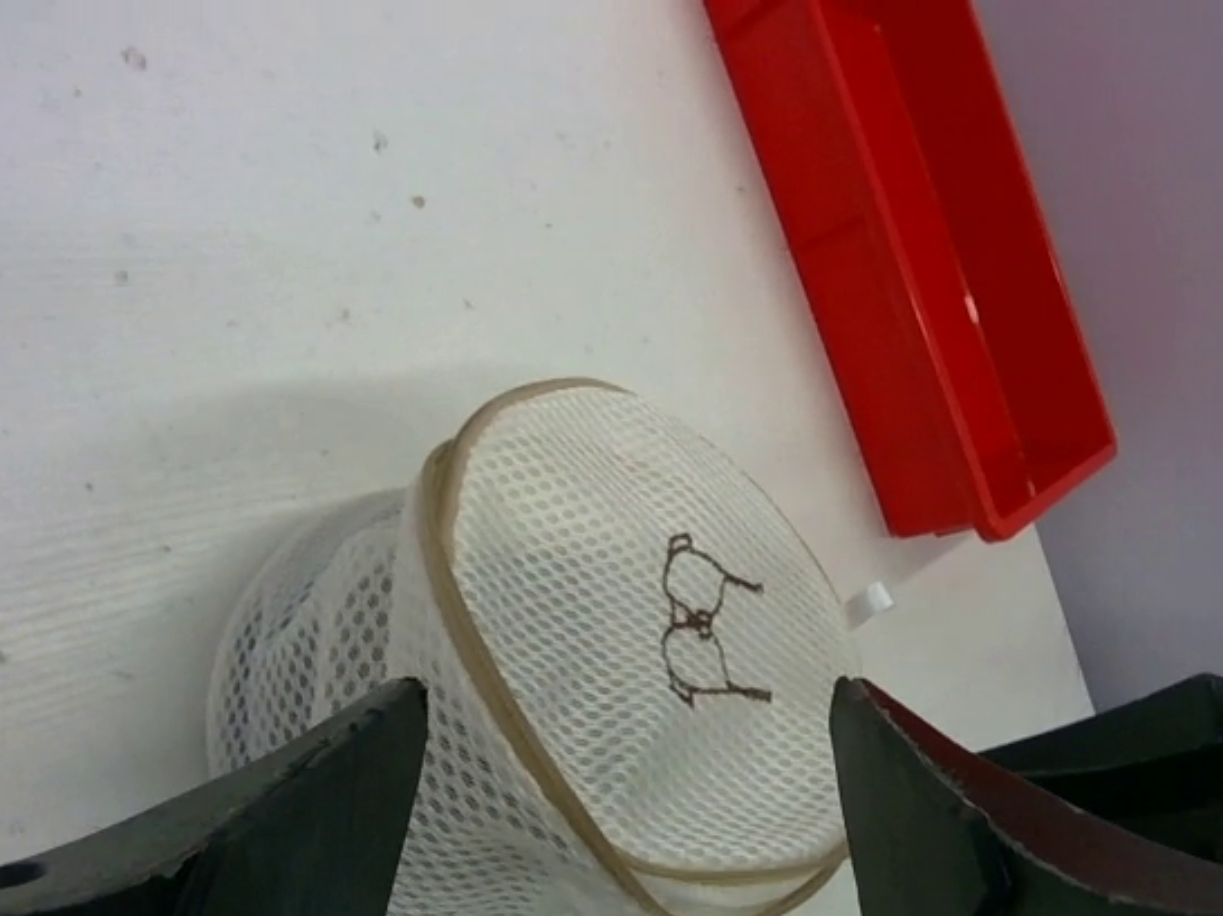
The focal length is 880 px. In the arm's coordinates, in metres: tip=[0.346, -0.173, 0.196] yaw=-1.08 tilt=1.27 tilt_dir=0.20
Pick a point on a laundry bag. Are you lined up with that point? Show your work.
Laundry bag: at (621, 632)
Spot straight below the gripper: (493, 714)
Error right in the image ≈ 0.048 m
Error up in the image ≈ 0.028 m
Image right, in the arm's axes = (cos(yaw), sin(yaw)) = (cos(-1.08), sin(-1.08)) = (0.471, -0.882)
Image up, in the arm's axes = (-sin(yaw), cos(yaw)) = (0.882, 0.471)
Move = error right · image right + error up · image up = 0.048 · (0.471, -0.882) + 0.028 · (0.882, 0.471) = (0.047, -0.029) m
New position = tip + move = (0.346, -0.173) + (0.047, -0.029) = (0.393, -0.202) m
Length of the move = √(0.047² + (-0.029)²) = 0.055 m
Lined up (within 0.02 m)? 0.055 ≥ 0.02, so no
